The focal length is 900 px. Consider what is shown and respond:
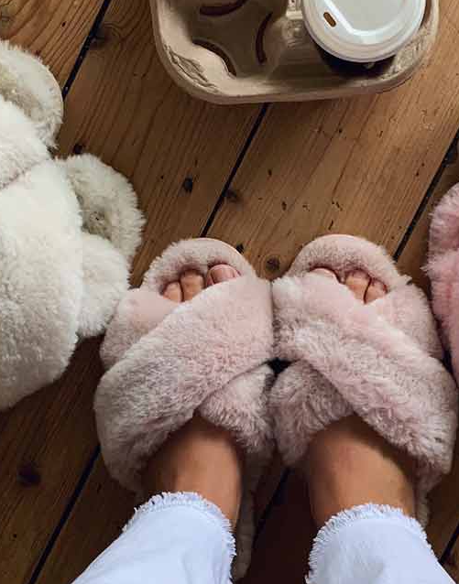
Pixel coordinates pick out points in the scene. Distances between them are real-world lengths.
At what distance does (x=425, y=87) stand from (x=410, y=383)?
0.83 ft

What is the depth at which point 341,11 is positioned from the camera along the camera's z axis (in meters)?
0.65

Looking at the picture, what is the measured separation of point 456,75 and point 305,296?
0.23 m

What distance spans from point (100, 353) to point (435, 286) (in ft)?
0.94

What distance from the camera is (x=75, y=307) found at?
704mm

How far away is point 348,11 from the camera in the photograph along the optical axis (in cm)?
65

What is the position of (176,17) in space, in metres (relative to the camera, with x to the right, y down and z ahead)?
(-0.04, -0.21, 0.71)

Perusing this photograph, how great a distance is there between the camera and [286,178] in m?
0.77

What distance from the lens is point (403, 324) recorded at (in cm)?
74

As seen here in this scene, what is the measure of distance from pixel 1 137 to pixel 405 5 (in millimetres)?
320

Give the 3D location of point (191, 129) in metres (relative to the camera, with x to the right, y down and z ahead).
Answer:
(-0.03, -0.14, 0.78)

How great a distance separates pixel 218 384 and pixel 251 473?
9 centimetres

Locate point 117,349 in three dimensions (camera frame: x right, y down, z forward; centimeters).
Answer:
(-9, 5, 74)

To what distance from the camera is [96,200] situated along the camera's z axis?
75 cm

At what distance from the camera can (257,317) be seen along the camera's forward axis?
2.42 feet

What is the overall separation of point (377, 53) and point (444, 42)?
0.50 ft

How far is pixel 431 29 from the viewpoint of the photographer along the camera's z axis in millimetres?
669

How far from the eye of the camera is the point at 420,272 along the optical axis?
774 mm
